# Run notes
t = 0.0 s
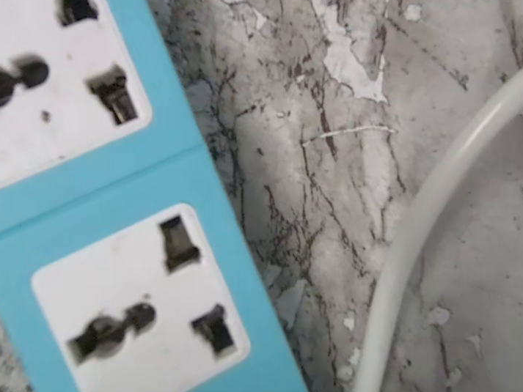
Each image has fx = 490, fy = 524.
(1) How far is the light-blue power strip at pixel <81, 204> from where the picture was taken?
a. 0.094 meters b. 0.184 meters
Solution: a.
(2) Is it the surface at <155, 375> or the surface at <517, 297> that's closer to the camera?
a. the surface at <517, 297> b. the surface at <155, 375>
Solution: b.
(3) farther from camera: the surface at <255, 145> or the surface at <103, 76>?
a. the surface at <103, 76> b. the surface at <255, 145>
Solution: b.
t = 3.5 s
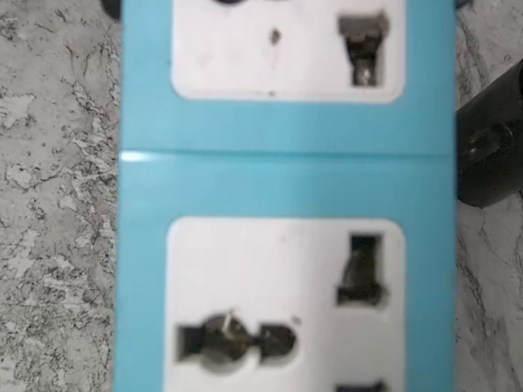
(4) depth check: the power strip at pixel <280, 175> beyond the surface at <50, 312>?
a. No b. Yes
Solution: a.
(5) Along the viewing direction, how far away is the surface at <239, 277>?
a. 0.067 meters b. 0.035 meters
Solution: a.
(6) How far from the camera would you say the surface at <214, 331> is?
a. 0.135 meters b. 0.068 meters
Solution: b.
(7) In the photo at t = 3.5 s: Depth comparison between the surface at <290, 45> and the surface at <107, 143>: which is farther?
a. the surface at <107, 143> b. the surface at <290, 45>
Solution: a.
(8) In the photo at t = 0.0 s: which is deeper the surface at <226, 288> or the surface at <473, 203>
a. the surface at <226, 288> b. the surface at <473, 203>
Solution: b.
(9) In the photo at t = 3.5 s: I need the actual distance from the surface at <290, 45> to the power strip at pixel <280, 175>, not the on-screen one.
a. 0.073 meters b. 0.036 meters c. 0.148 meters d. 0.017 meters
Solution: d.
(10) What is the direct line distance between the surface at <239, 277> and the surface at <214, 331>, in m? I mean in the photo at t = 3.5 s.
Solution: 0.008 meters
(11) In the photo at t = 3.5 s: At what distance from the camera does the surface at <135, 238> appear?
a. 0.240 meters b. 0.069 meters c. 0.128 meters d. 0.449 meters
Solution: b.
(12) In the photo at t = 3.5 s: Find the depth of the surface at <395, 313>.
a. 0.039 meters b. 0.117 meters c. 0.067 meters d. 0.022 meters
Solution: c.
